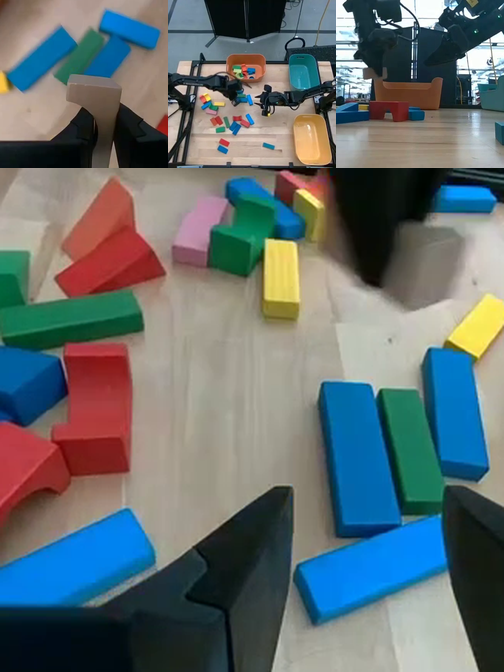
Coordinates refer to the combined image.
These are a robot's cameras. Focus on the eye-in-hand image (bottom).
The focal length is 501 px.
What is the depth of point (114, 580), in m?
0.19
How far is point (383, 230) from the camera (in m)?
0.18
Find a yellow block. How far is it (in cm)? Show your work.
Pixel: (481, 322)
Opposite edges: (465, 314), (495, 338)
Size in pixels = √((495 - 465)² + (338 - 314)²) = 38 px
Physical size ≈ 2.6 cm
Distance = focal length · physical size / size in pixels = 501 · 2.6 / 38 = 34.3 cm
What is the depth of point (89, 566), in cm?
19.1
